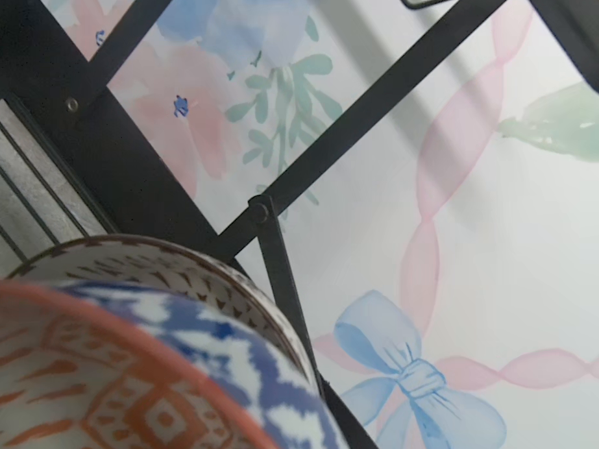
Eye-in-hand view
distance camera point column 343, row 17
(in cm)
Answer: About 27.3 cm.
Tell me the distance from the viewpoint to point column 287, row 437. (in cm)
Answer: About 6.4 cm.
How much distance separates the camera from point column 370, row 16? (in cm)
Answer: About 26.8 cm.
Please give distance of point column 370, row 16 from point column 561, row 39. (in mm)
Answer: About 140 mm.
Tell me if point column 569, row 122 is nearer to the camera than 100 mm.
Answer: No.
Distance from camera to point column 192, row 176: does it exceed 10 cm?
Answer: Yes.
